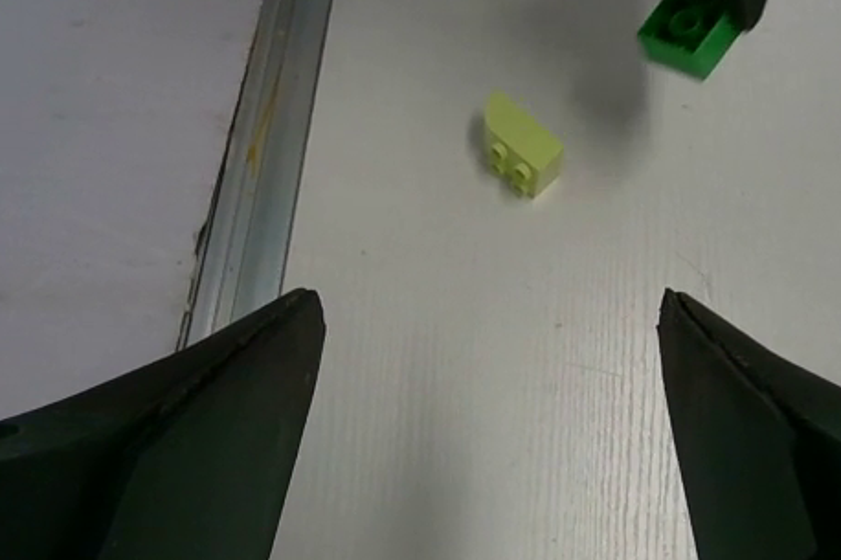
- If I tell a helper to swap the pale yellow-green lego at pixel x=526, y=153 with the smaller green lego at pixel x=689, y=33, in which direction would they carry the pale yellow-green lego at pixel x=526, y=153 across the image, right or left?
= right
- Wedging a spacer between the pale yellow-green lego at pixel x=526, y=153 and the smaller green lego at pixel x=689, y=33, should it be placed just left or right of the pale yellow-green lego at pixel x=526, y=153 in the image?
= right
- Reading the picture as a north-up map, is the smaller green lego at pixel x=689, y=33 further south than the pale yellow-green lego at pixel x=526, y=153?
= no
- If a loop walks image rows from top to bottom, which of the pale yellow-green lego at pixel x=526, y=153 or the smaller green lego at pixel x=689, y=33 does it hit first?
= the smaller green lego
